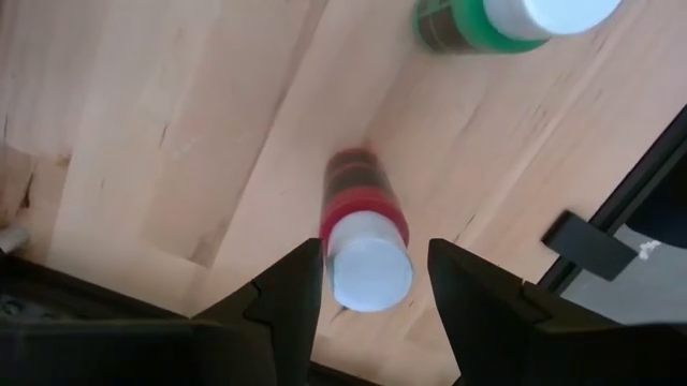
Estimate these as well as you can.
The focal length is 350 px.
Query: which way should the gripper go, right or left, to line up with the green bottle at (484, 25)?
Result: Right.
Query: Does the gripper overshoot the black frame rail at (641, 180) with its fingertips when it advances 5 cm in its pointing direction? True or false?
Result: False.
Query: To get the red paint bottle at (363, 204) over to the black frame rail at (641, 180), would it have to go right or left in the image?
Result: Right.
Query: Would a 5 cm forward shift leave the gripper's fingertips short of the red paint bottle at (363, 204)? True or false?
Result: False.
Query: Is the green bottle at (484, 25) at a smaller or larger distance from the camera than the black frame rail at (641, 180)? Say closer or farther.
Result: Closer.
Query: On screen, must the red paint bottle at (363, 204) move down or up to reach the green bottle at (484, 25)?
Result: Up.
